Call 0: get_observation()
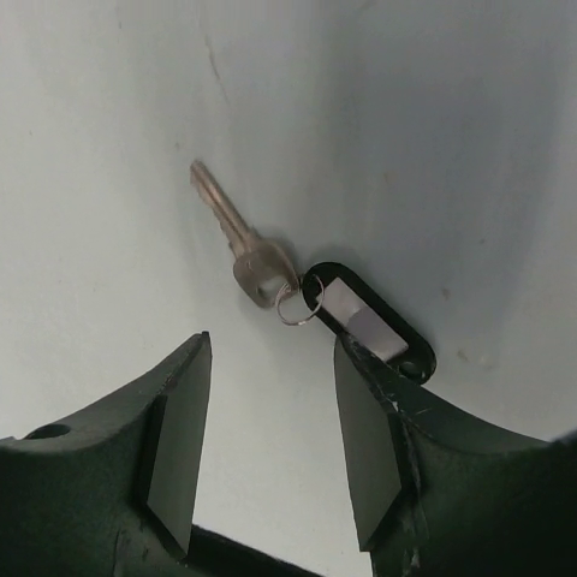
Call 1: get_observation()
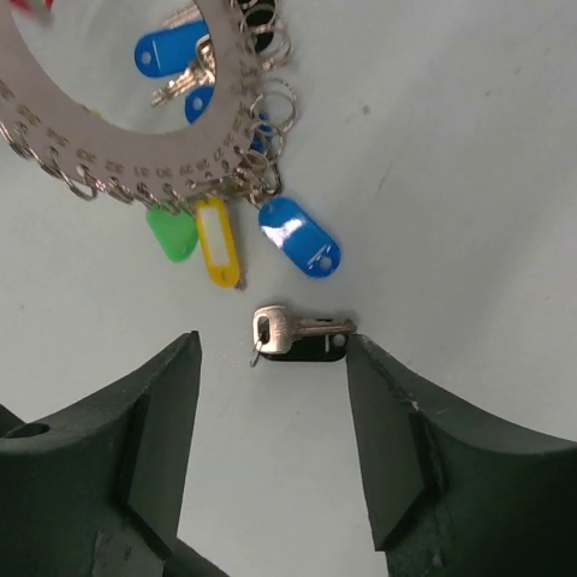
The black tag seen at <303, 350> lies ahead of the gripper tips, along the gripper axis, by 5.0 centimeters.
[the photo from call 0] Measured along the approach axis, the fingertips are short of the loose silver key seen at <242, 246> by 2.9 centimeters.
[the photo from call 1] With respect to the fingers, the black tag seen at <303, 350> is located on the right.
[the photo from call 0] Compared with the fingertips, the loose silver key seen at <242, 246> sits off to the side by 1.0 centimeters to the left.
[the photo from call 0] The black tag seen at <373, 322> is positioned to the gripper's right.
